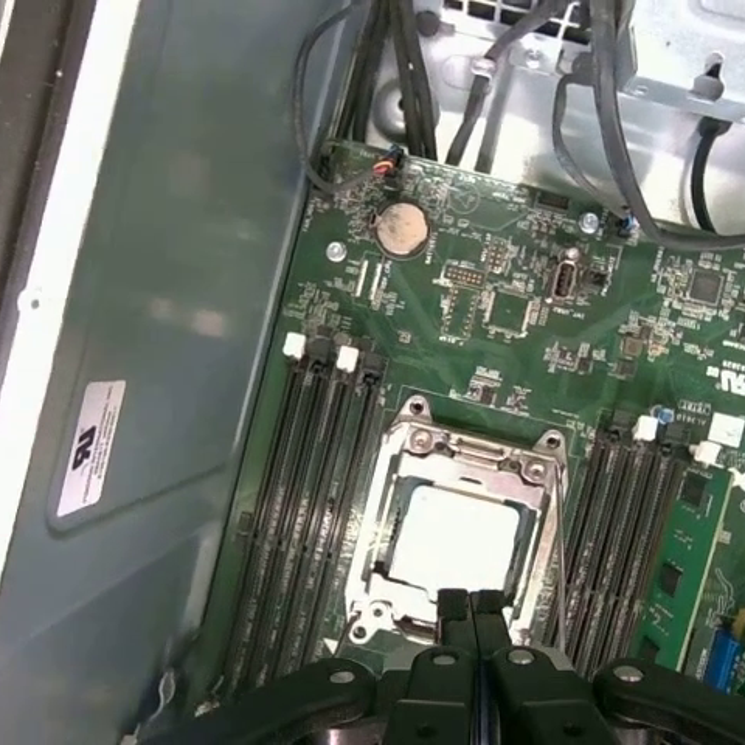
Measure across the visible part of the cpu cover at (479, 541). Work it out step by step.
Physical span ~ 7.7 cm
Edge pixels: (363, 514), (552, 558)
Span in pixels = sqrt((552 - 363)**2 + (558 - 514)**2) = 194 px
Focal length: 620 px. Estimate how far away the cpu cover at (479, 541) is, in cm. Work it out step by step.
Depth = focal length * physical span / span in pixels = 620 * 7.7 / 194 = 24.6 cm
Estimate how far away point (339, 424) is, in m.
0.244
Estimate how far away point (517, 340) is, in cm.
24.5
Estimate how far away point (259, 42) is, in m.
0.170
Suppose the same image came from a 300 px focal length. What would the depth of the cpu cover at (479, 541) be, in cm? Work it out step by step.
Depth = focal length * physical span / span in pixels = 300 * 7.7 / 194 = 11.9 cm
